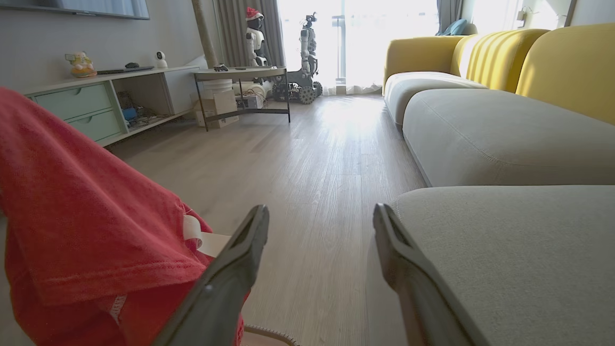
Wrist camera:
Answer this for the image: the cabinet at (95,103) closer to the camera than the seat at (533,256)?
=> no
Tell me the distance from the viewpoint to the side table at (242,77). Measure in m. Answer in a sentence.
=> The camera's distance to the side table at (242,77) comes out to 2.07m.
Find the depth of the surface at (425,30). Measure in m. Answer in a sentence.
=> The image puts the surface at (425,30) at a depth of 3.31m.
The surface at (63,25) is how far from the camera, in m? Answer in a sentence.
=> In camera coordinates, the surface at (63,25) has a depth of 1.71m.
